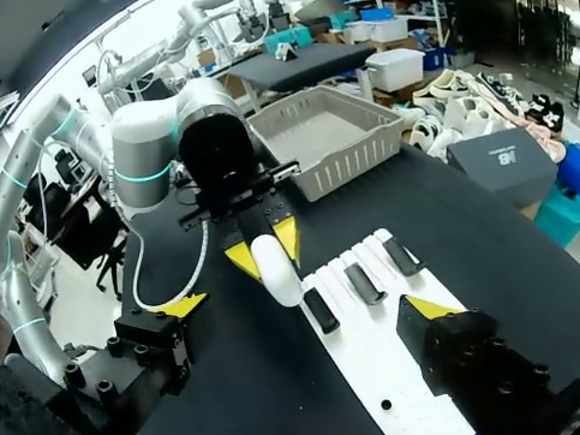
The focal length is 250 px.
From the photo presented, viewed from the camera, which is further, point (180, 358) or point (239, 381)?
point (239, 381)

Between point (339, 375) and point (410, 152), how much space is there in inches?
16.54

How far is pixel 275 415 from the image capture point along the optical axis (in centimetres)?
23.4

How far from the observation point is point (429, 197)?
36.7 centimetres

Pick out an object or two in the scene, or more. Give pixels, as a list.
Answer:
- case (275, 268)

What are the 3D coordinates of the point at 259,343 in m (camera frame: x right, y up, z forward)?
(-0.042, -0.167, 0.307)

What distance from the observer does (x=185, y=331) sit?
7.6 centimetres

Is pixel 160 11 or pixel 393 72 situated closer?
pixel 393 72

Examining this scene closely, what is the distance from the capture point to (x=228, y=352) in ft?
1.017

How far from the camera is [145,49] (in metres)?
1.062

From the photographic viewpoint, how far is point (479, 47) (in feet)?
7.822

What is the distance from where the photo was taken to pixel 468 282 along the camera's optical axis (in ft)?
0.836

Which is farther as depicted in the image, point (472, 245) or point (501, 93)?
point (501, 93)

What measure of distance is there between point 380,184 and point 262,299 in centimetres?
27.7

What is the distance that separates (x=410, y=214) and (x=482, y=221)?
0.388ft

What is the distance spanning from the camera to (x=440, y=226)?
0.325m

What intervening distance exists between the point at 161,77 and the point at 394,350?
439.4 centimetres

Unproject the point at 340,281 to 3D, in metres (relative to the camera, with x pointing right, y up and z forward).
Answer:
(0.065, -0.085, 0.321)
